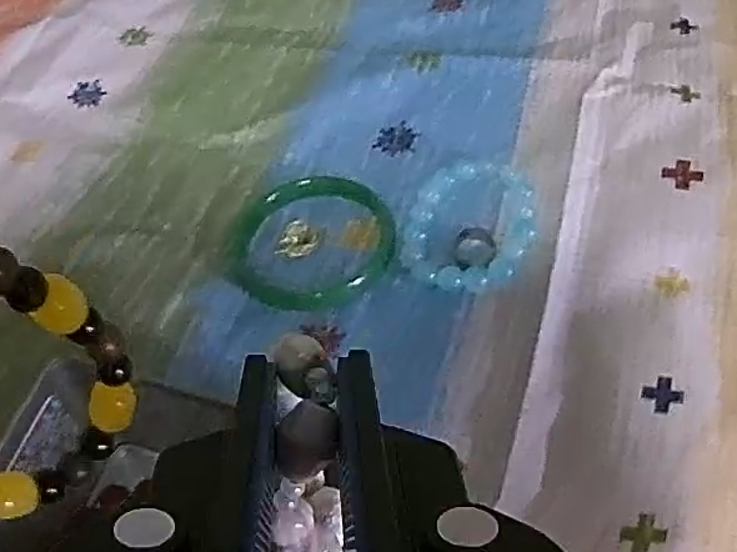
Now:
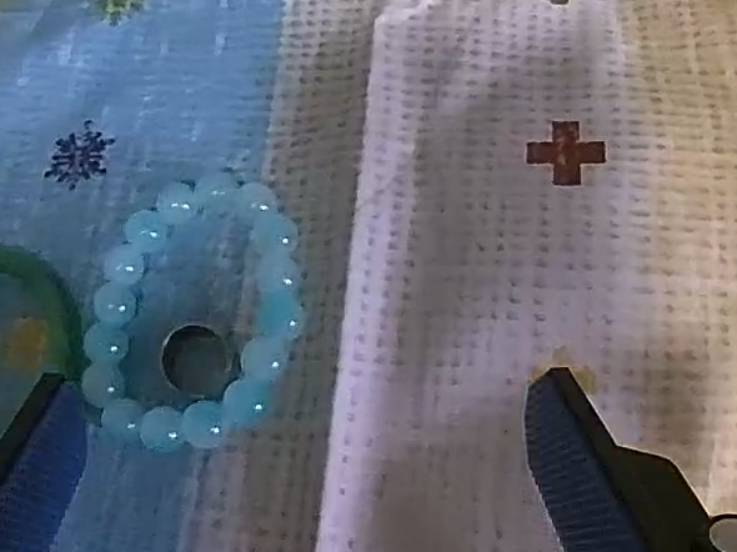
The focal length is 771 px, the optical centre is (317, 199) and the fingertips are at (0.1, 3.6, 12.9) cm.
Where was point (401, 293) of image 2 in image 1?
[589, 232]
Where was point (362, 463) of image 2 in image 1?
[563, 312]
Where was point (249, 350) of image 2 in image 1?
[502, 245]
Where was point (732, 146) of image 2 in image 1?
out of view
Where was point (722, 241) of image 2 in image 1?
out of view
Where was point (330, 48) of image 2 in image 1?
[555, 106]
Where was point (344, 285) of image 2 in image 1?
[558, 223]
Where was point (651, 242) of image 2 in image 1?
[724, 225]
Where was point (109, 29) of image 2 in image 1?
[416, 74]
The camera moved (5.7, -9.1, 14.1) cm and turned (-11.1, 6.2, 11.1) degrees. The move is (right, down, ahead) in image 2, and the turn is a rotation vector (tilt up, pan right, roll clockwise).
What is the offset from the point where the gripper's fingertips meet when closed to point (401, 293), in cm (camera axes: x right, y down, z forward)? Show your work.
In image 1: (589, 232)
Lens distortion: small
Without the rotation = (589, 232) rotated by (11.1, -6.2, -11.1) degrees = (489, 39)
Disparity in y = 39 - 293 = -254 px
Pixels from centre = 39 - 199 = -160 px
Depth = (focal length * move down - pixels from centre * move ahead) / disparity = (771 * (-9.1) - (-160) * 14.1) / (-254) = (-7016.1 - (-2256)) / (-254) = -4760.1 / (-254) = 18.7 cm
Right of the camera = (x - centre x) * depth / focal length = (401 - 317) * 18.7 / 771 = 2.0 cm
Down from the camera = (y - centre y) * depth / focal length = (293 - 199) * 18.7 / 771 = 2.3 cm
Offset = (right, down, depth) - fingertips = (2.0, 2.3, 18.7) - (0.1, 3.6, 12.9) = (1.9, -1.3, 5.8) cm
Between the fingers? no
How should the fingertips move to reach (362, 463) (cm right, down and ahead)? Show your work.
In image 1: (563, 312)
Lens distortion: small
Without the rotation = (563, 312) rotated by (11.1, -6.2, -11.1) degrees = (476, 122)
Disparity in y = 122 - 463 = -341 px
Pixels from centre = 122 - 199 = -77 px
Depth = (focal length * move down - pixels from centre * move ahead) / disparity = (771 * (-9.1) - (-77) * 14.1) / (-341) = (-7016.1 - (-1085.7)) / (-341) = -5930.4 / (-341) = 17.4 cm
Right of the camera: about 1.1 cm
Down from the camera: about 6.2 cm
Offset = (right, down, depth) - fingertips = (1.1, 6.2, 17.4) - (0.1, 3.6, 12.9) = (1.0, 2.6, 4.5) cm
Between the fingers? no
